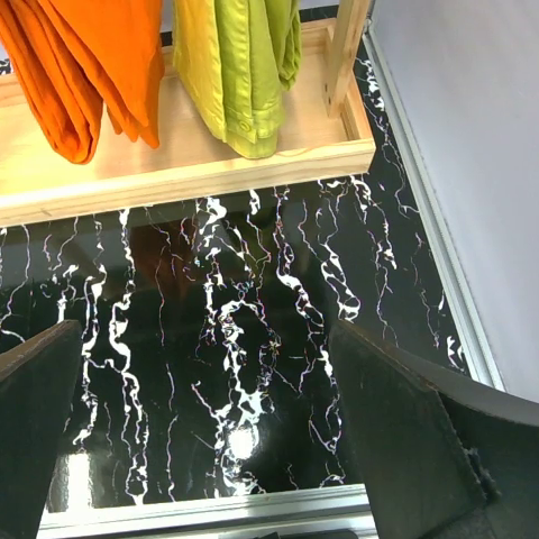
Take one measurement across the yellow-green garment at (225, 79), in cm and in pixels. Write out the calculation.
True size ≈ 13.5 cm
Endpoints: (181, 79), (293, 79)
Size in pixels = 293 − 181 = 112 px
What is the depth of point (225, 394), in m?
0.500
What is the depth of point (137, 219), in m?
0.599
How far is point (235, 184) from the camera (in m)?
0.583
